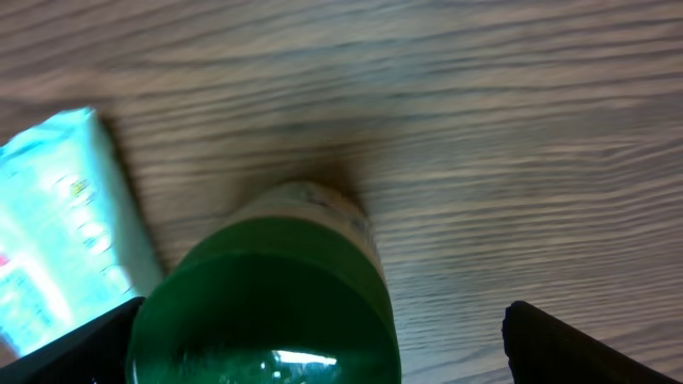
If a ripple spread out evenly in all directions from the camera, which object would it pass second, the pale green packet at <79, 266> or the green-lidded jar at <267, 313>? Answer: The pale green packet
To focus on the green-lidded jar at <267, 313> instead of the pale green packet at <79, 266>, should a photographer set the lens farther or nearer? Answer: Nearer
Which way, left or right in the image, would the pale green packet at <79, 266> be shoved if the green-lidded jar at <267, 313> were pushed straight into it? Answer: Left
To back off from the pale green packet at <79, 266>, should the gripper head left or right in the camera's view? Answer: Right
